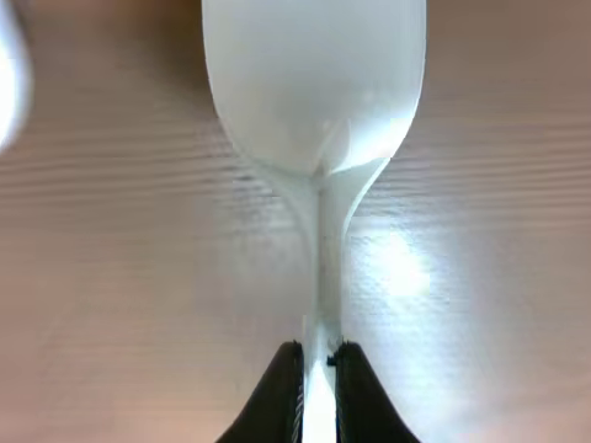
Input: I want to know how far the surface at (366, 323) is from the camera. [millimetres]
Output: 171 mm
Input: What is the distance between the camera and the surface at (523, 425), in millimetres?
Output: 208 mm
Input: What distance separates the surface at (438, 37) from the camera, in millimetres?
Output: 112 mm
Input: Taking depth into account, what's the distance between the surface at (366, 323) and the surface at (438, 37), in millimetres?
Output: 113 mm
Input: From the camera's viewpoint, is the surface at (341, 384) closer in than the surface at (420, 118)?
Output: yes
